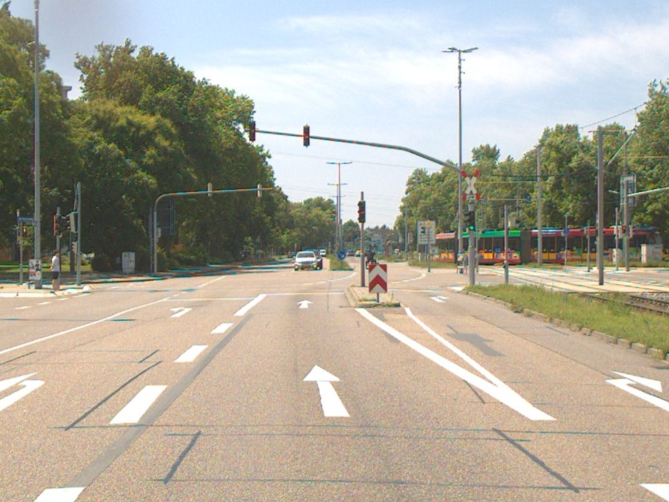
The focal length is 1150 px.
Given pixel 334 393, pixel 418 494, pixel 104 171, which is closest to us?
pixel 418 494

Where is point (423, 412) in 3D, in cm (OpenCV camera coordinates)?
(87, 150, 1130)

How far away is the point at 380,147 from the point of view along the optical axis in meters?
48.7

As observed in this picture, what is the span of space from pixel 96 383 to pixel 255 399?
265 cm

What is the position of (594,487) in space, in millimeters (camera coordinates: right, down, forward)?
(1736, 1504, 7806)

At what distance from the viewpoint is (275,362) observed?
16.2 metres

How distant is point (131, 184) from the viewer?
76.9 meters

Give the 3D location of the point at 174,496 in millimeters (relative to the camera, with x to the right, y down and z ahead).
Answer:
(-1005, 1475, 7220)

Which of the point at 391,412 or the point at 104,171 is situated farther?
the point at 104,171

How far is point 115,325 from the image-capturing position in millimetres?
25784

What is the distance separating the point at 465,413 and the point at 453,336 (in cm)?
1062

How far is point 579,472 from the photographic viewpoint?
27.5 feet

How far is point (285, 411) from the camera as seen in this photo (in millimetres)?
11187

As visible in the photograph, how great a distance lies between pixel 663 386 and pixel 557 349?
17.0ft

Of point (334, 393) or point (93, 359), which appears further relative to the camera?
point (93, 359)

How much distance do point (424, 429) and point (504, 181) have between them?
39.4 metres

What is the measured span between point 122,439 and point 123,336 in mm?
12773

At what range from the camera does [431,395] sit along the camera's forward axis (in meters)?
12.8

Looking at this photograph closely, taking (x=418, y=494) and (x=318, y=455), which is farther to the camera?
(x=318, y=455)

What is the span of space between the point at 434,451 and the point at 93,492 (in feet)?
9.34

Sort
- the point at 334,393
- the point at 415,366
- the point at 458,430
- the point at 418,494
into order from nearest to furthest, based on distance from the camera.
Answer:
the point at 418,494
the point at 458,430
the point at 334,393
the point at 415,366

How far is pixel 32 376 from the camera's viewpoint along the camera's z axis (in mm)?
14897

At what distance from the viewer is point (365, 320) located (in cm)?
2599
